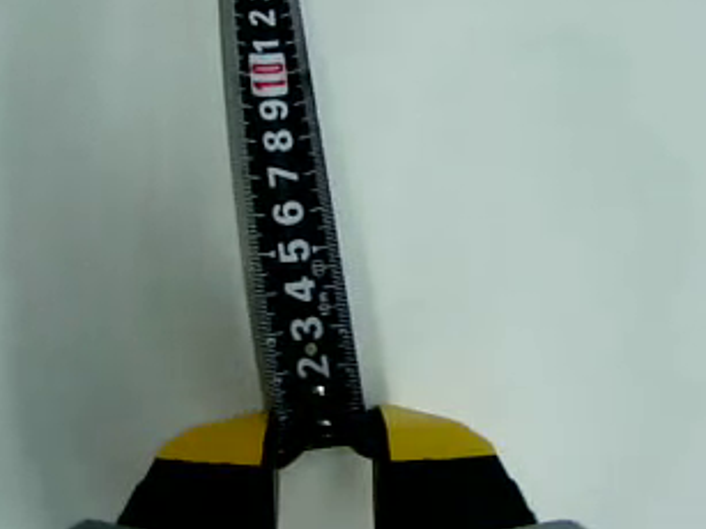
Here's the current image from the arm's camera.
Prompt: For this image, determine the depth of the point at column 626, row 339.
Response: 14.0 cm

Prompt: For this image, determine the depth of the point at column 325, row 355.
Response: 12.3 cm

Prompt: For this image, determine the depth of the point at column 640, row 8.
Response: 14.5 cm

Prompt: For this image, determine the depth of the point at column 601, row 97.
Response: 14.3 cm

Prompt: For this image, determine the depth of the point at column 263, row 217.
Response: 12.2 cm

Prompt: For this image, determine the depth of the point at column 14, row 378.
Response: 13.6 cm

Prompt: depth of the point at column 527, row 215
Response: 14.1 cm

